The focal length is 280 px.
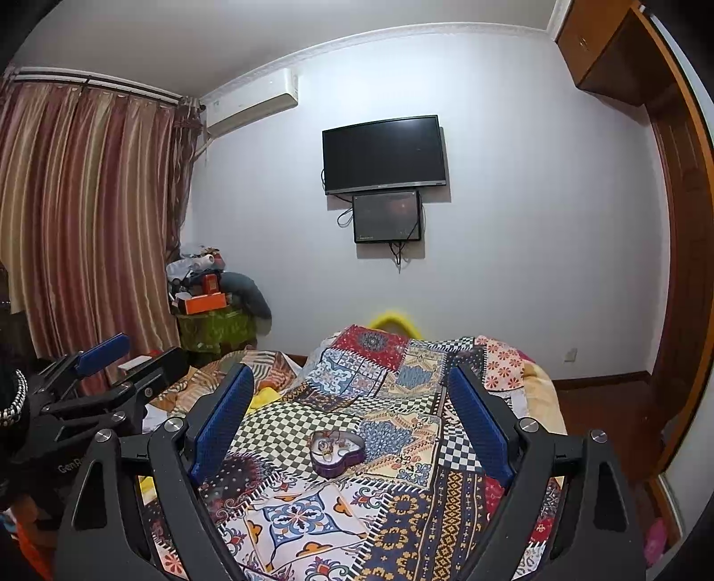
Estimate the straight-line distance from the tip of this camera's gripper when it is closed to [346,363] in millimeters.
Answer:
736

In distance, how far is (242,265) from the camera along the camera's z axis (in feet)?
6.55

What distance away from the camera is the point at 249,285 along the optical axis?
5.894 feet

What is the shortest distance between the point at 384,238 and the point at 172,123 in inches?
81.22

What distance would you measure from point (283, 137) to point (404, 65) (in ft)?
3.25

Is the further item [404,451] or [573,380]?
[573,380]

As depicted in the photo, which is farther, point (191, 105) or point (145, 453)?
point (191, 105)

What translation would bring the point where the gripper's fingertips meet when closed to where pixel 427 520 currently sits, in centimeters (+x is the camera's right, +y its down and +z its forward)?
(10.2, 25.6, 12.9)

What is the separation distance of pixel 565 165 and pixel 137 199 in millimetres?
2849

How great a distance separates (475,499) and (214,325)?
5.592 ft

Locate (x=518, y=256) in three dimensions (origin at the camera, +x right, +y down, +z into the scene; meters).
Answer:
(0.975, -0.221, 1.354)

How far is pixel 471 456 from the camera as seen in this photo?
0.40 metres

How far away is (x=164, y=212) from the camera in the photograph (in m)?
1.78

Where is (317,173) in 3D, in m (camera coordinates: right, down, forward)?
(-0.202, -0.792, 1.670)

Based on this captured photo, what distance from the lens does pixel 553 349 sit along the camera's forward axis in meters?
1.36

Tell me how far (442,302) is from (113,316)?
2147 millimetres

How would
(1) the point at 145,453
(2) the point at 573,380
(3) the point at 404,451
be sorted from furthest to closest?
(2) the point at 573,380
(3) the point at 404,451
(1) the point at 145,453

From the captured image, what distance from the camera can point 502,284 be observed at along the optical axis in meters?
1.42

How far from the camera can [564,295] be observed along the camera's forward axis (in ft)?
4.21

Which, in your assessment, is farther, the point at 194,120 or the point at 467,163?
the point at 194,120

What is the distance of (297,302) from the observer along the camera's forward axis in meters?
1.90

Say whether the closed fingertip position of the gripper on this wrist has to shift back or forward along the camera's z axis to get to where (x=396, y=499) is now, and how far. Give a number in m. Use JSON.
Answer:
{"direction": "forward", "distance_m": 0.178}

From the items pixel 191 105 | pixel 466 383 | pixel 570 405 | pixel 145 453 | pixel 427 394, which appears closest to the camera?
pixel 145 453

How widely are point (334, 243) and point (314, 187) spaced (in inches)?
15.71

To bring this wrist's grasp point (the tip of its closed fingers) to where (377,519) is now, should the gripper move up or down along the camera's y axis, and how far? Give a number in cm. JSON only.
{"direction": "down", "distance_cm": 25.6}

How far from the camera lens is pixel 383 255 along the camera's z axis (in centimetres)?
163.5

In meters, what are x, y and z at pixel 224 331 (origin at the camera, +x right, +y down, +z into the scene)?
(-0.823, 0.245, 1.698)
